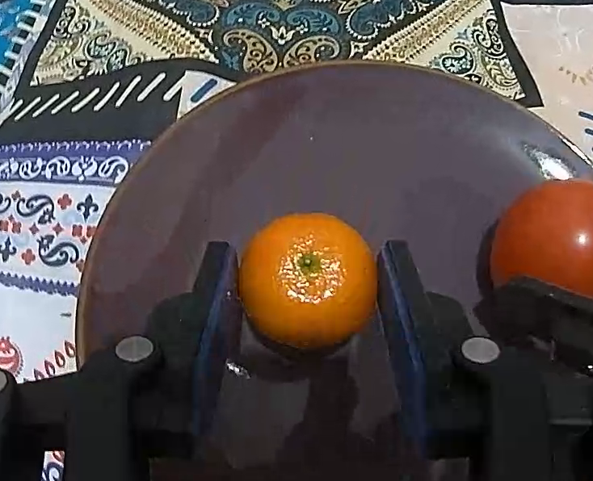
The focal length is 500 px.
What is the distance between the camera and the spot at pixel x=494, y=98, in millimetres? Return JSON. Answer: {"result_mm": 180}
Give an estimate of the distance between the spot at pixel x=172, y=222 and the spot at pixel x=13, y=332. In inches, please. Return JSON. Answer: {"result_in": 2.6}
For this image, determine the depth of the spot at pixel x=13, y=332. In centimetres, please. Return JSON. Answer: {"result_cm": 13.9}
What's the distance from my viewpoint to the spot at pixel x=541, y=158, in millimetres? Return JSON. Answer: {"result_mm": 174}
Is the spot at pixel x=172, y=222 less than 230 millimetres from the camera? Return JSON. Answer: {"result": true}
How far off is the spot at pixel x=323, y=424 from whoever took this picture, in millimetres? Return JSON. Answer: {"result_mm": 137}
